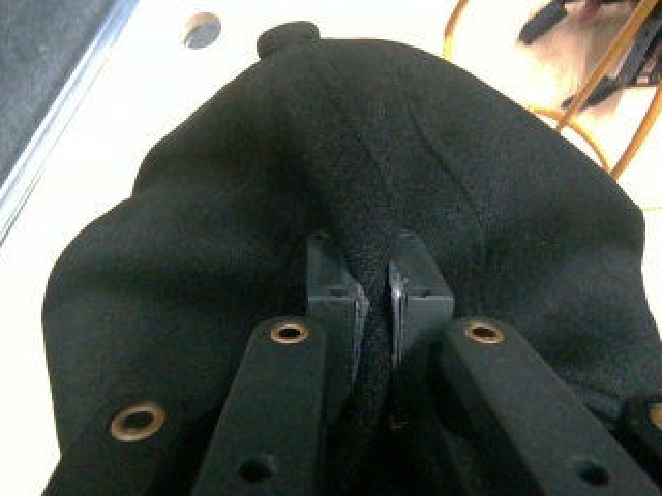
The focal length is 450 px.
**Question:** Is the camera more than 2 metres away from the spot at (40, 106)? Answer in JSON.
**Answer:** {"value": false}

**Question:** Depth of the spot at (36, 176) from the viewer, in m? Answer in JSON.
**Answer:** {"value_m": 1.103}

**Question:** How far would I have to move to get from the spot at (40, 106) to the spot at (257, 391) in a straight line, in m? Answer in JSON.
**Answer:** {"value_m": 1.386}

**Question:** Check whether the distance from the camera to the spot at (34, 451) is below 0.2 metres. Answer in JSON.
**Answer:** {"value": false}

**Question:** Depth to the spot at (257, 391), please. Give it in m. Answer in JSON.
**Answer:** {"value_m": 0.061}

**Question:** Quick one: depth of the spot at (406, 346), in m? Answer in JSON.
**Answer:** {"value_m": 0.083}

